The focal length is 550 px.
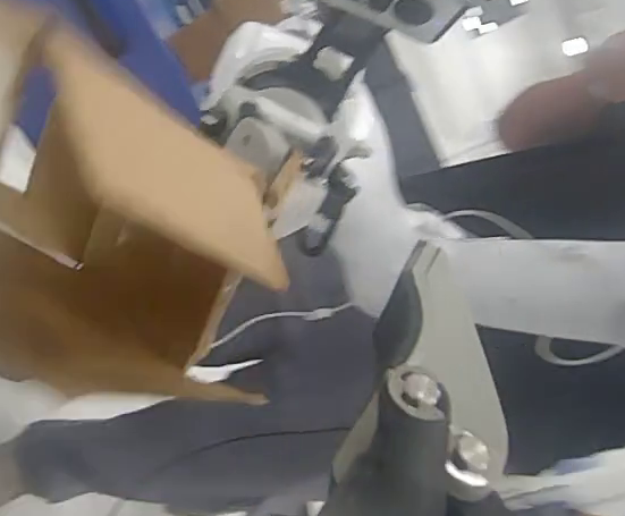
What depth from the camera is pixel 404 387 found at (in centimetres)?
9.2

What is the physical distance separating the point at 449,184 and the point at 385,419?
32.60 inches

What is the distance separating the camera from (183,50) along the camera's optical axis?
0.773 m

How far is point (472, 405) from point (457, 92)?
6319mm

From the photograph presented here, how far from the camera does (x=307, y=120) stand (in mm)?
311

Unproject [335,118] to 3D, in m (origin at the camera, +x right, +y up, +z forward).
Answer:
(0.013, 0.080, 0.329)

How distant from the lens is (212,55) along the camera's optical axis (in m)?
0.786

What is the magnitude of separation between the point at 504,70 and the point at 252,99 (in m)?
6.601

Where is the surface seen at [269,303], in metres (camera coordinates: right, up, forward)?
(-0.059, -0.064, 0.794)

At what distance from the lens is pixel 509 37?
6331 millimetres

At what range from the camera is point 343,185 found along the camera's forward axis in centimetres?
29.6

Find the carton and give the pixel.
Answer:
(132,187)

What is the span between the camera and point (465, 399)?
0.338ft

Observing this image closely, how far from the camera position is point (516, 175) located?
82.4cm
